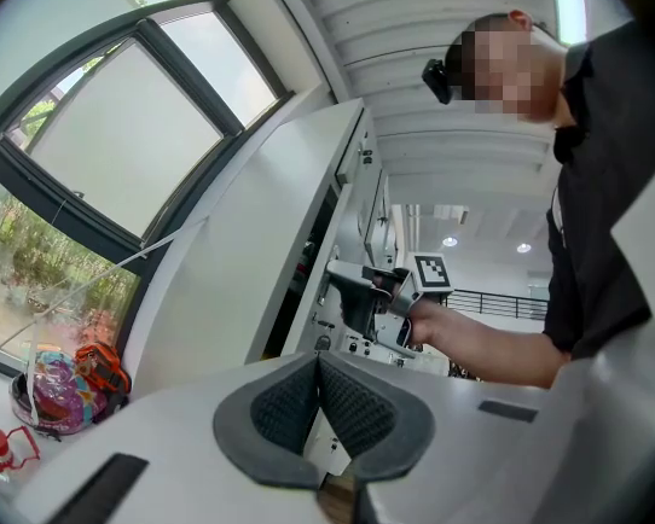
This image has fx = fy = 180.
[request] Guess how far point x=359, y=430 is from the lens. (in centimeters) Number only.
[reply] 6.7
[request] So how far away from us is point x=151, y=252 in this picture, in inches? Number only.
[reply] 21.9
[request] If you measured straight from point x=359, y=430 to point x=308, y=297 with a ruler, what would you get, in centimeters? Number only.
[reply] 19.9
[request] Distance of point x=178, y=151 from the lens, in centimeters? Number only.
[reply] 67.3
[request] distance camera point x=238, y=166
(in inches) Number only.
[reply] 26.7
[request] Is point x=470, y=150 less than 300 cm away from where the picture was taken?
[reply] Yes.
